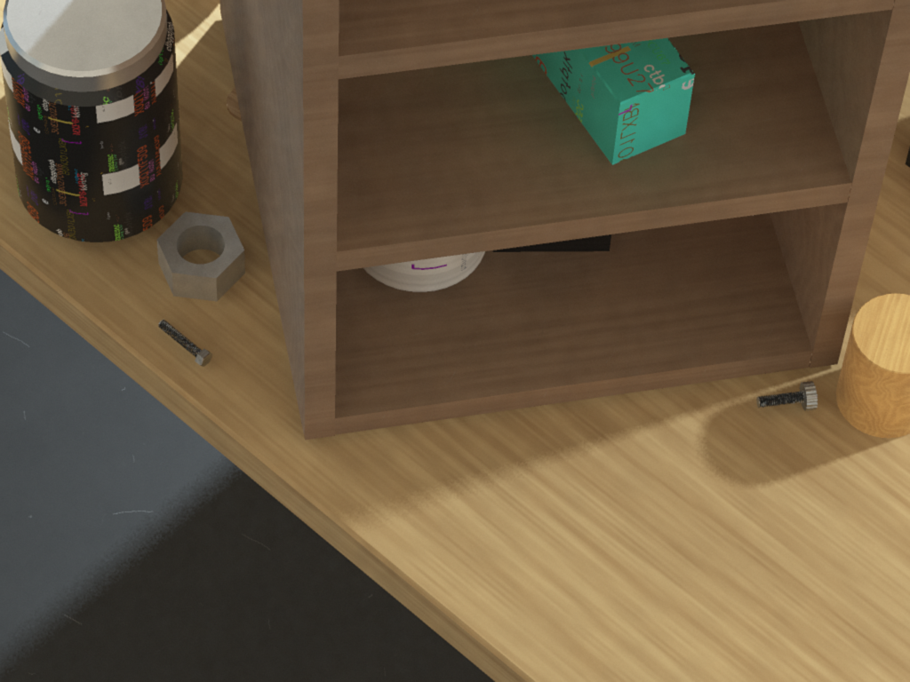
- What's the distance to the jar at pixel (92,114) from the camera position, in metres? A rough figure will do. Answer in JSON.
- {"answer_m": 1.5}
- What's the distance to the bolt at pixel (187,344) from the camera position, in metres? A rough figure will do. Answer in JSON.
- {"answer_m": 1.5}
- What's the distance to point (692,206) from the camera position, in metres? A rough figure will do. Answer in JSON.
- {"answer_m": 1.4}
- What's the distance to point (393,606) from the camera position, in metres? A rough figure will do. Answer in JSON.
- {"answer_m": 2.3}
